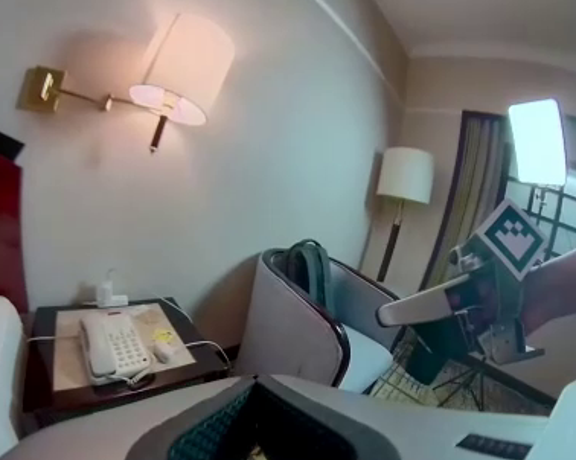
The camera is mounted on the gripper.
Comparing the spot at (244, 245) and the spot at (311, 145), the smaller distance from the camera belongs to the spot at (244, 245).
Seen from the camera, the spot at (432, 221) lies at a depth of 195.8 centimeters.
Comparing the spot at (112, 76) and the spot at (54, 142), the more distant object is the spot at (112, 76).
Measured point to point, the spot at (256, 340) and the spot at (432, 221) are 183.8 centimeters apart.
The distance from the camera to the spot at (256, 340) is 96.6 centimeters.
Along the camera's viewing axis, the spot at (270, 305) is 91.7 centimeters out.
